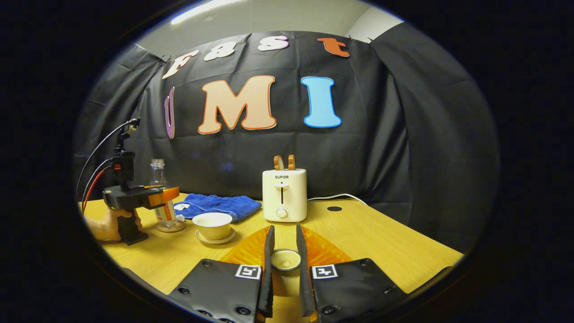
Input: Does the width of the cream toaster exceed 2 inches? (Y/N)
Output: Y
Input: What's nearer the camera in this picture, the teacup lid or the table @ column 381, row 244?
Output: teacup lid
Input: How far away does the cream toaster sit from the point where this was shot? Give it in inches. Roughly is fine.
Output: 15
